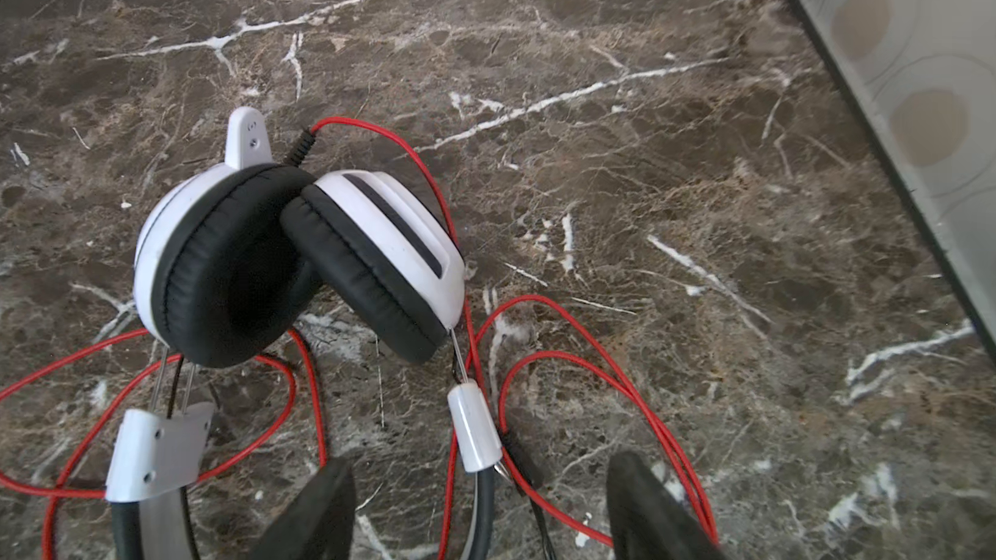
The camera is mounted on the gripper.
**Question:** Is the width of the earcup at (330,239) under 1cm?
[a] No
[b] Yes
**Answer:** a

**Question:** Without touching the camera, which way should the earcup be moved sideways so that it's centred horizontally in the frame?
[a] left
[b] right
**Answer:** b

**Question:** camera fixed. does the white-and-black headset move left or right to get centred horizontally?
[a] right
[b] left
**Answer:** a

